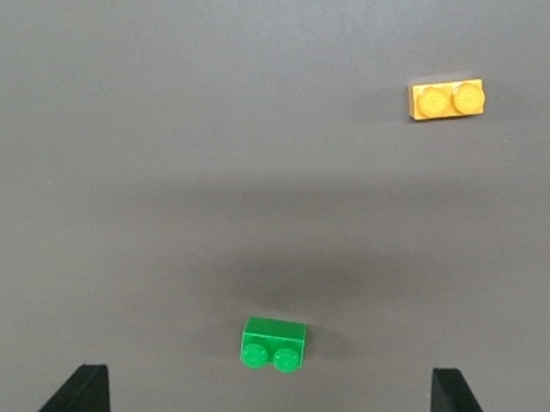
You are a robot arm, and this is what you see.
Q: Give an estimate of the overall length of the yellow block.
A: The longest measurement of the yellow block is around 6.5 cm.
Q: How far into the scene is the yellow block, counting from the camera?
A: The distance from the camera to the yellow block is 48.4 cm.
